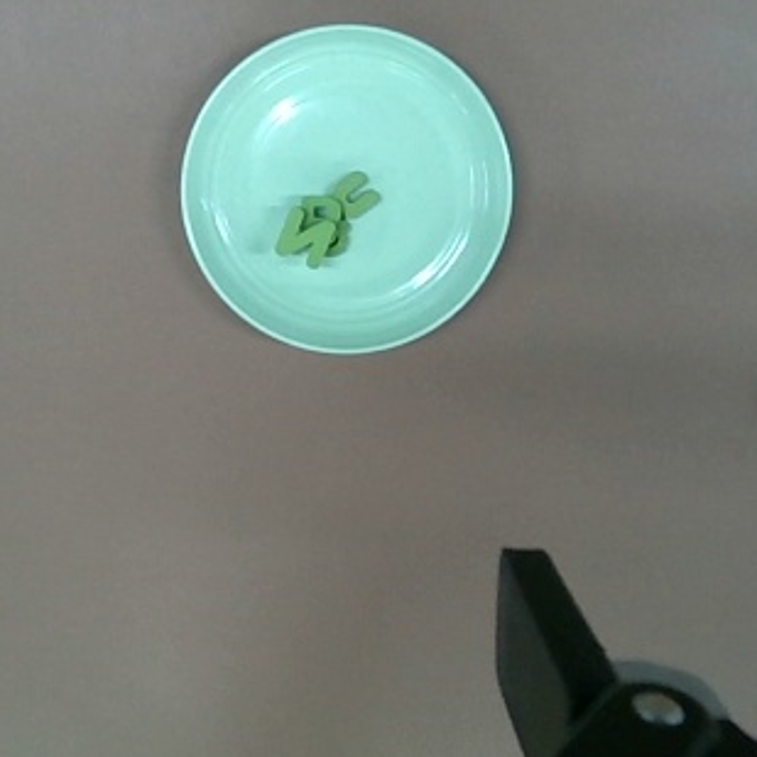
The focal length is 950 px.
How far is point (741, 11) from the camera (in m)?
0.572
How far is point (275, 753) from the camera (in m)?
0.664
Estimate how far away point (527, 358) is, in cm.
61.2
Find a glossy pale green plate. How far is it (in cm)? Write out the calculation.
Position in the image: (336, 99)
Opposite edges: (182, 188), (510, 188)
Span in the image = 510 - 182 = 328 px
Actual span: about 19.9 cm
Depth = focal length * actual span / span in the image = 950 * 19.9 / 328 = 57.6 cm
